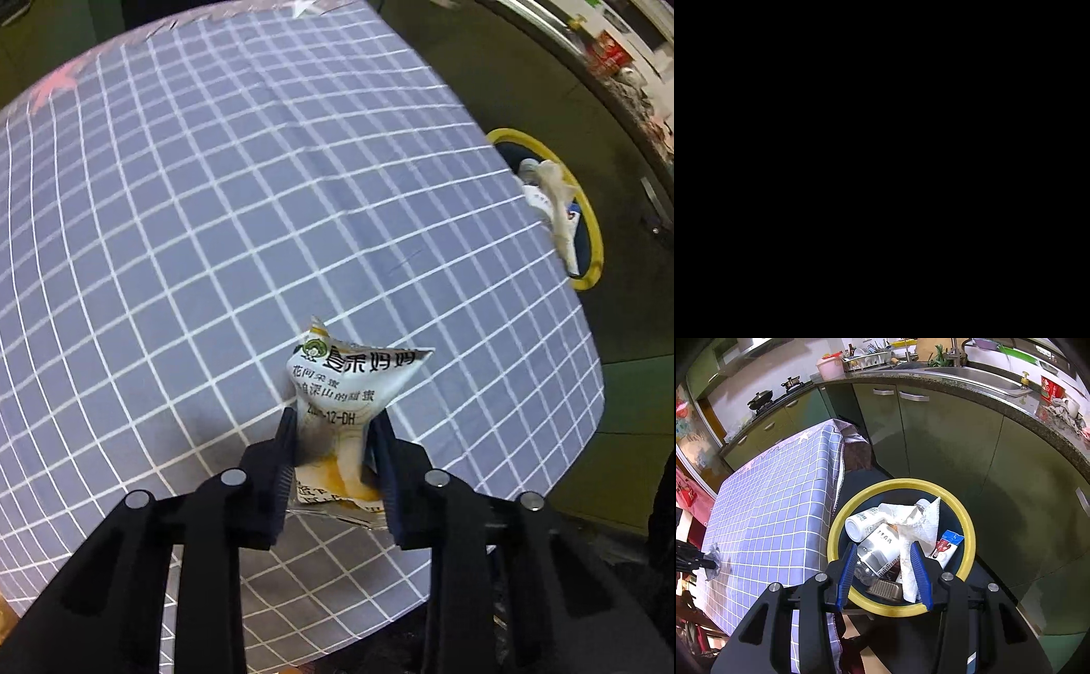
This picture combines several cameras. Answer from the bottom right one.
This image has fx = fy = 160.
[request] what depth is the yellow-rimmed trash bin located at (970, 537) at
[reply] ~0.207 meters
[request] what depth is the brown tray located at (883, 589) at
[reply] ~0.219 meters
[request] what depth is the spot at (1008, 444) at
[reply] ~0.269 meters
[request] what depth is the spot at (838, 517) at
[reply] ~0.274 meters
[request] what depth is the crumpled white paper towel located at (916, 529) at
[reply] ~0.223 meters
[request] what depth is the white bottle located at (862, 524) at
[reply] ~0.253 meters
